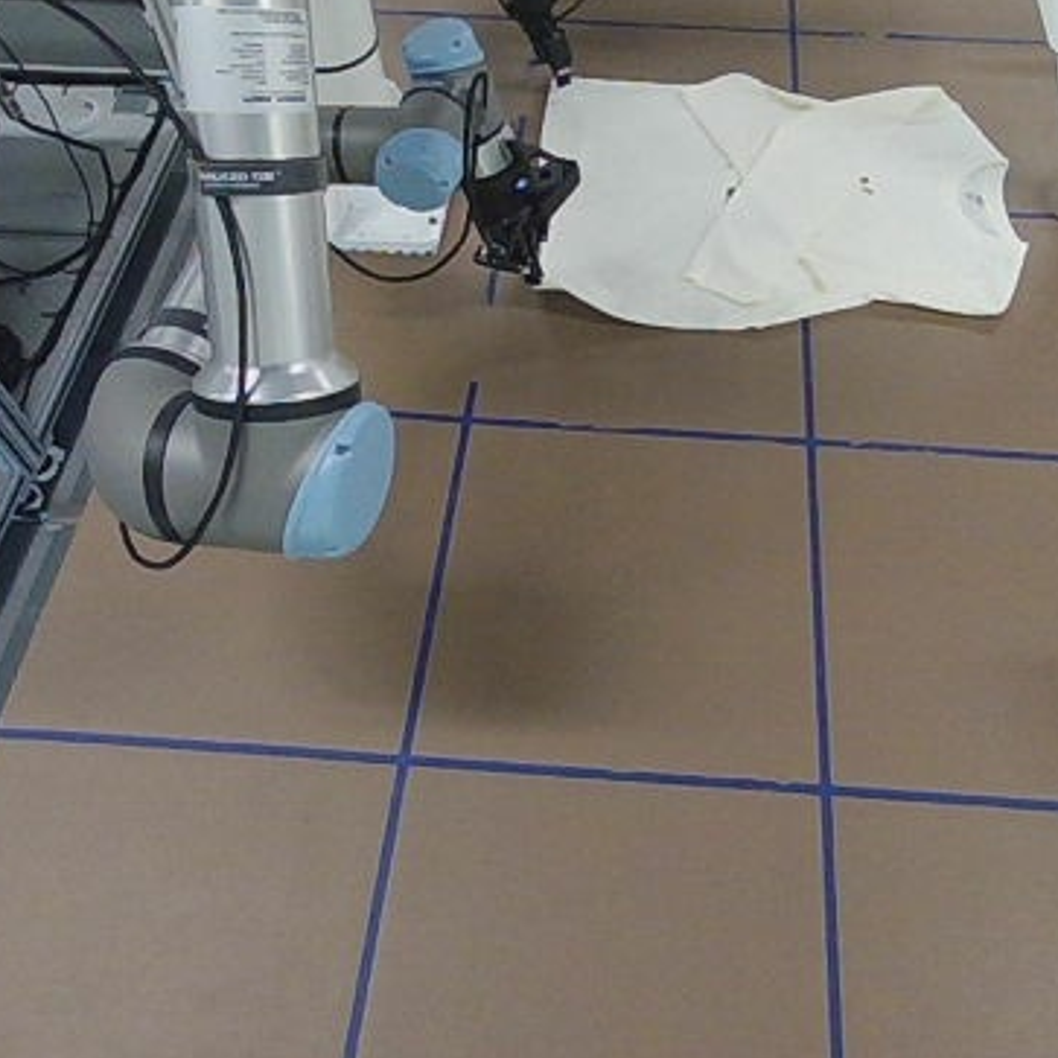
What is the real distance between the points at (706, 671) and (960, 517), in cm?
34.1
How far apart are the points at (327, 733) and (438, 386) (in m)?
0.434
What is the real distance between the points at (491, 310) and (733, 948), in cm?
78.6
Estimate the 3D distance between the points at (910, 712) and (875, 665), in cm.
5.6
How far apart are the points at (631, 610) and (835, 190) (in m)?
0.692
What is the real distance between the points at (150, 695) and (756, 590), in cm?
61.7
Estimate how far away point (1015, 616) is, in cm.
111.6
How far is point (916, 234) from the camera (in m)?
1.440
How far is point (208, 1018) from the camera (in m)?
0.897
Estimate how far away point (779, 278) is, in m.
1.380
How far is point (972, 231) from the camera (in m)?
1.429
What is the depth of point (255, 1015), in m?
0.897
